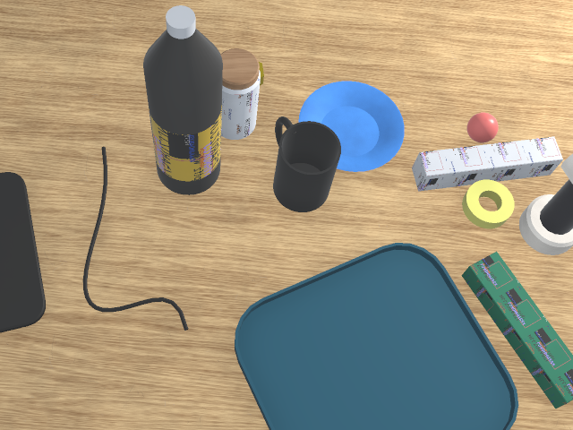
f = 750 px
Operator: Find the depth of the box at <527, 331>. Roughly is fine. Say it as you would aloud.
Robot: nine hundred forty-five millimetres
Operator: I need to know: is the ball at <483, 127> nearer the camera than the point at <292, 385> is?
Robot: no
Operator: Is the jar at <239, 93> nearer the camera than the point at <484, 30>, or is it the reverse?
Robot: the jar at <239, 93>
Operator: Please report the distance between the lens and the point at <330, 60>. Roughly is fine. Say it as you would aloud.
Robot: one thousand one hundred forty millimetres
Operator: For this image, determine the depth of the mug at <306, 156>. Roughly is fine. Say it as you would aloud.
Robot: one thousand thirty-seven millimetres
Operator: Under 1700 millimetres from the camera, the point at <207, 185>?
Robot: yes
